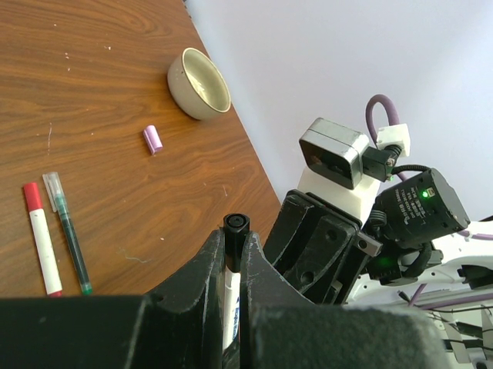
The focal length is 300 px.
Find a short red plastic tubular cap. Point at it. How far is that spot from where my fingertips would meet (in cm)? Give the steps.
Where the fingertips would meet: pixel (234, 236), depth: about 14.8 cm
Short red plastic tubular cap: pixel (31, 191), depth: about 30.9 cm
Forward = object depth - fingertip depth = 30.9 - 14.8 = 16.1 cm
Right of the fingertips: about -22.0 cm
Down from the fingertips: about -1.9 cm
Distance = sqrt(forward^2 + right^2 + down^2) = sqrt(16.1^2 + (-22.0)^2 + (-1.9)^2) = 27.3 cm
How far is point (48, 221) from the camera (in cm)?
31.9
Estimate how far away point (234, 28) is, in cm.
82.4
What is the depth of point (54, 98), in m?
0.377
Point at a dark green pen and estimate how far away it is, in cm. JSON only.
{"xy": [51, 180], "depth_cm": 33.1}
